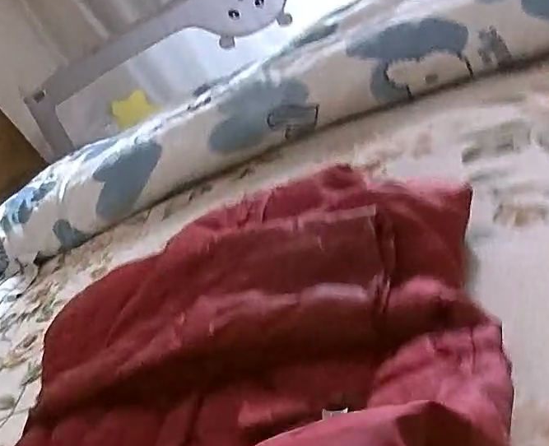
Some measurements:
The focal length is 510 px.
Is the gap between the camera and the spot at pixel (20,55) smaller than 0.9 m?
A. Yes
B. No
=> B
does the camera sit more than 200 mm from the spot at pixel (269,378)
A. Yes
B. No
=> A
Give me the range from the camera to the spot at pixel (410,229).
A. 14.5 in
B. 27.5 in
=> A
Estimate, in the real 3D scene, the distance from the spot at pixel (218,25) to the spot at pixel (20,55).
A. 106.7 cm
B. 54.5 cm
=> A
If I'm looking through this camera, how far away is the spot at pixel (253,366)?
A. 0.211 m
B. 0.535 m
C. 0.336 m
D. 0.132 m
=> C
